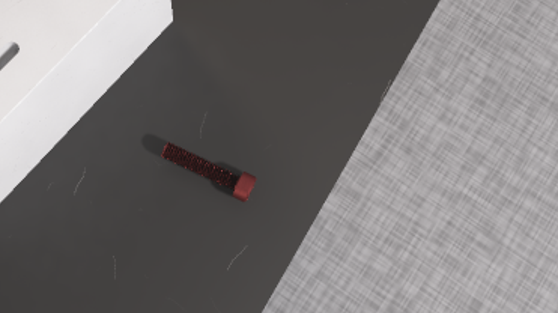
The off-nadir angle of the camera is 16°.
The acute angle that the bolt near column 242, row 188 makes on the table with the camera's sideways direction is 24°.
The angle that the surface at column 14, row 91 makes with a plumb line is 90°.
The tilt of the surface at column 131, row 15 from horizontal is 90°.
